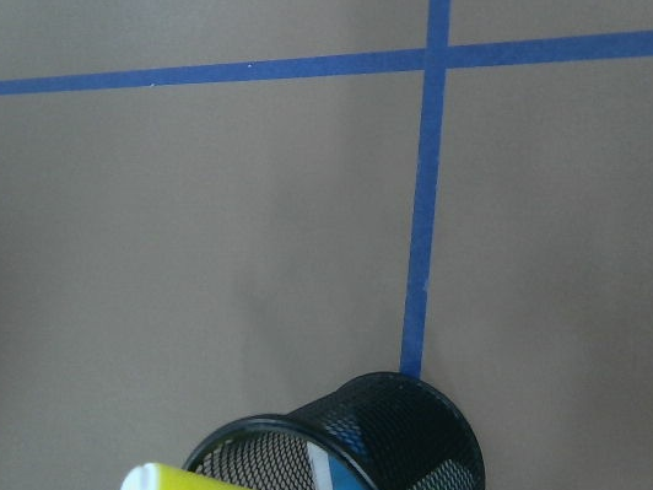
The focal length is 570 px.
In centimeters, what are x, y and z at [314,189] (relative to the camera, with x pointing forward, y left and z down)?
(28.1, 0.6, -2.8)

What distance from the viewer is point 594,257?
22.3 cm

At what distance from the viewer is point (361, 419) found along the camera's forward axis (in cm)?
19.7

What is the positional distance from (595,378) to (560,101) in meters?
0.11

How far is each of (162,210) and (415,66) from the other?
0.17 meters

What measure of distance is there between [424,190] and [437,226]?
0.02 metres

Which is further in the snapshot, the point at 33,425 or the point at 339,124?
the point at 33,425

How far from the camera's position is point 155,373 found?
32.8cm

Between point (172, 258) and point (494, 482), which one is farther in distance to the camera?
point (172, 258)

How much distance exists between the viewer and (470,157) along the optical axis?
0.805ft

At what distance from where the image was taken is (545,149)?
231mm

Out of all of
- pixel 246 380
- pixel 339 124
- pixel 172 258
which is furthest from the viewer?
pixel 172 258

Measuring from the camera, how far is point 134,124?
0.34 meters

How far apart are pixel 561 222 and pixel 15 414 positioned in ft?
1.19

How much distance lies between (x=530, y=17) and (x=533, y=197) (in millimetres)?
75

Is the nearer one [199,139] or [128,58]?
[199,139]

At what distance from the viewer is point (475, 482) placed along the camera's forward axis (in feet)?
0.76

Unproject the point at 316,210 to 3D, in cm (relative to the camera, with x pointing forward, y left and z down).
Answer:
(28.1, 0.5, -1.7)

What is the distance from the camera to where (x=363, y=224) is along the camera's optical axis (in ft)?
0.88

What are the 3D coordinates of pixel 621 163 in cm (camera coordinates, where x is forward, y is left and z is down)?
(21.8, -11.5, -3.2)

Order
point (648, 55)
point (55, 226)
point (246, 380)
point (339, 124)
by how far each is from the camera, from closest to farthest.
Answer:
point (648, 55), point (339, 124), point (246, 380), point (55, 226)

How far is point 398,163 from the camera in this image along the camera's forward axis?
26.1 cm

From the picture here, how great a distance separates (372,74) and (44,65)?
0.24 meters
